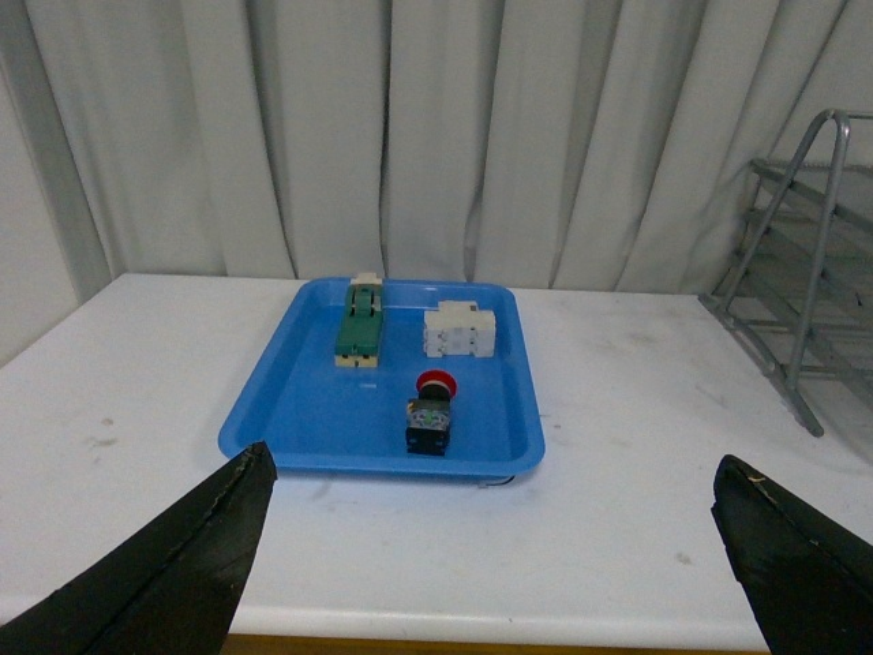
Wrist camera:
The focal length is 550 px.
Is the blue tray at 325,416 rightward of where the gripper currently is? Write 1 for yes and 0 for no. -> 0
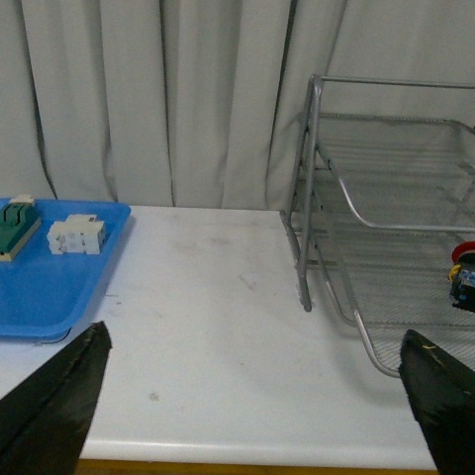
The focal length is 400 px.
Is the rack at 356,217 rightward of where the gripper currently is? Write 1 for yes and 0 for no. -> 1
